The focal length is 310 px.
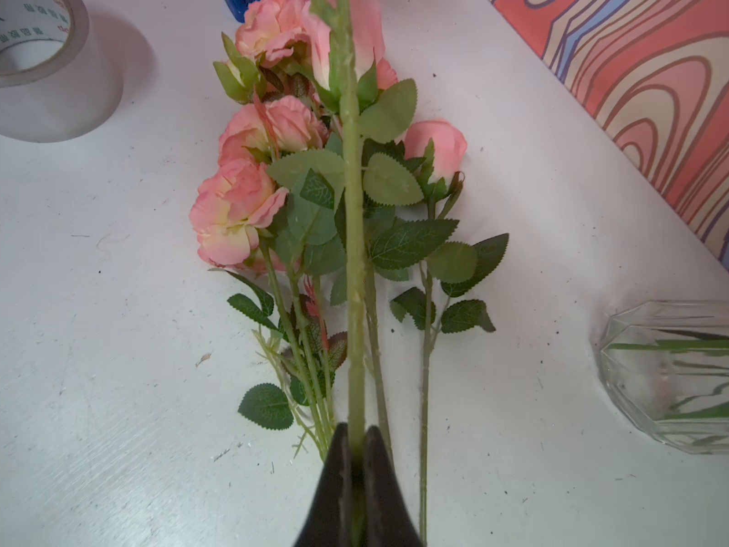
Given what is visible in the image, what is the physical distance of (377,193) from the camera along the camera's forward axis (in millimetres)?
190

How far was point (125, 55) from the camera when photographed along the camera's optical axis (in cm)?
23.8

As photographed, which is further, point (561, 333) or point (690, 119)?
point (690, 119)

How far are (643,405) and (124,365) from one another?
14.75 inches

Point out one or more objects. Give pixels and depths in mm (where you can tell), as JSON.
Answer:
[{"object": "tape roll", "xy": [8, 62]}, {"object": "laid-down pink flowers", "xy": [239, 208], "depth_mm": 164}]

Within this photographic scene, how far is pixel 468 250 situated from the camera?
0.692 ft

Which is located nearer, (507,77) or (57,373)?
(57,373)

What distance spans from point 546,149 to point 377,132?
24.3cm

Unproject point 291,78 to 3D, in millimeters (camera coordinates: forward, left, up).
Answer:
(217, 53, 132)

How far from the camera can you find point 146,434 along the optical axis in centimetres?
18.0

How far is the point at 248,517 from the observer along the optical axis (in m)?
0.184

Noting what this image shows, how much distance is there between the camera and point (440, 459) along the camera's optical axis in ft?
0.733

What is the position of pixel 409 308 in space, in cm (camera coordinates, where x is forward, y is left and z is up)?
(23.6, -3.4, -2.5)

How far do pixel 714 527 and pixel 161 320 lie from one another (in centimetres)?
46.5

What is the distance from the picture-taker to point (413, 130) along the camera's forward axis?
0.240 meters

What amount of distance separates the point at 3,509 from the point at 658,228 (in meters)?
0.578

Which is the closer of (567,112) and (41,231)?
(41,231)

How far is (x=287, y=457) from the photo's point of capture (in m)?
0.198
